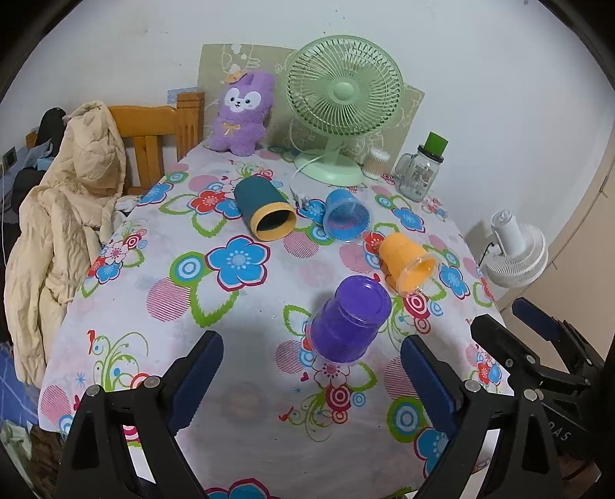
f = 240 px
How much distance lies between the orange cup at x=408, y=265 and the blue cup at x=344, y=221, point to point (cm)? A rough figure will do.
Approximately 15 cm.
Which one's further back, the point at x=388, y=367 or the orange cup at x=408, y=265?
The orange cup at x=408, y=265.
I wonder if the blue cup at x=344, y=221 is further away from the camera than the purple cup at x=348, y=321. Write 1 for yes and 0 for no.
1
